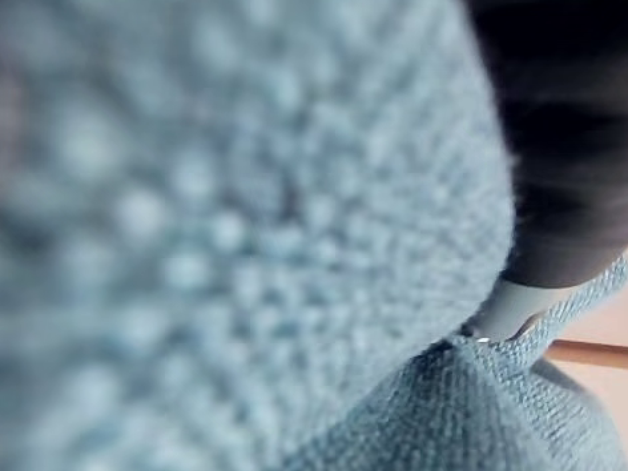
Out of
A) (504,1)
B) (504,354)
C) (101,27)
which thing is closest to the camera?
(101,27)

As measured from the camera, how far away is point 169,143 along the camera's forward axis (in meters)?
0.028

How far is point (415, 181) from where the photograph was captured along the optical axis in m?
0.046

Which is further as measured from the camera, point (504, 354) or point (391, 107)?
point (504, 354)

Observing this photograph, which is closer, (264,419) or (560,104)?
(264,419)

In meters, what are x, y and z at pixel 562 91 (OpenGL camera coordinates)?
(0.036, 0.021, -0.057)

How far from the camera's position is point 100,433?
2.9 cm

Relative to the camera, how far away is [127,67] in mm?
26

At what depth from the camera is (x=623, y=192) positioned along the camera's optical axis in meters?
0.063

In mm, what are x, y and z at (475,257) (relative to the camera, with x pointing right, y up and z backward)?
(24, -3, -59)

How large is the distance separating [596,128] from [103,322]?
7.0 centimetres

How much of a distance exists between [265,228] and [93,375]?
16mm

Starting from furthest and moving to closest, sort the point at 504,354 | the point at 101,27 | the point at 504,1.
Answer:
the point at 504,354 → the point at 504,1 → the point at 101,27

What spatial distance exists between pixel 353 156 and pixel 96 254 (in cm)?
2.3

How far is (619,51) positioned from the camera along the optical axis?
0.063 meters

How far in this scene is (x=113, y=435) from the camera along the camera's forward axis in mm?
29

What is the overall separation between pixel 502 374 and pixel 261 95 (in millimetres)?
78

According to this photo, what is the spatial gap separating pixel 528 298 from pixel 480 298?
25mm

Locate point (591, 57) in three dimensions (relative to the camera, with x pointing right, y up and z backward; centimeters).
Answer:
(4.6, 2.9, -6.4)

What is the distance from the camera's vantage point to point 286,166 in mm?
34

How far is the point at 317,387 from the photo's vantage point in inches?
1.70

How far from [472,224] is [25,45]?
5.1 centimetres
